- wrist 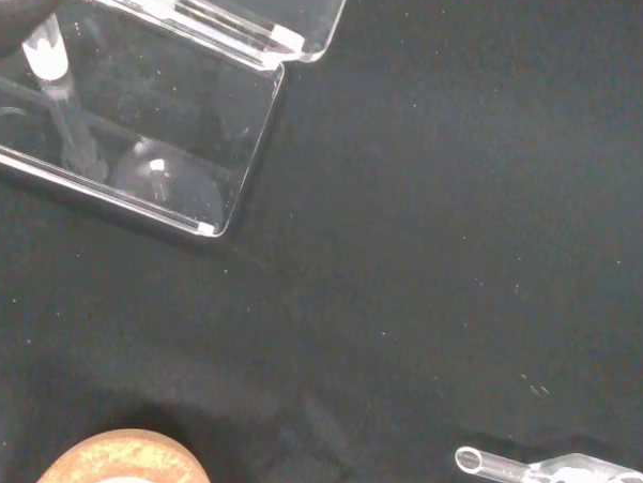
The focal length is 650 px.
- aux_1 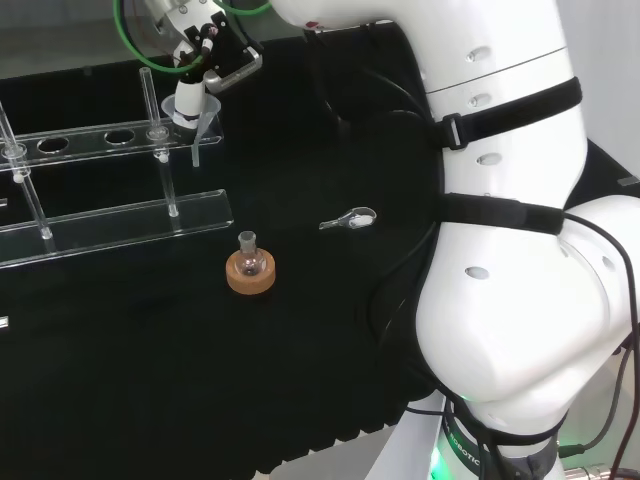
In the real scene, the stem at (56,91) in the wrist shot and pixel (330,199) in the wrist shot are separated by 13.6 centimetres, point to point.
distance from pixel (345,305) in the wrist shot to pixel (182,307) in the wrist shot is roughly 7.8 centimetres
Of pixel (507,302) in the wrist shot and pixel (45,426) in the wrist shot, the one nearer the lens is pixel (45,426) in the wrist shot.
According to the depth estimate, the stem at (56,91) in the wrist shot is 30.0 centimetres from the camera.
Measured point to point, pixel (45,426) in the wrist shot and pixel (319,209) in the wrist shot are 15.6 centimetres apart.
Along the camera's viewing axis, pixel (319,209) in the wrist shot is 32.4 centimetres out.
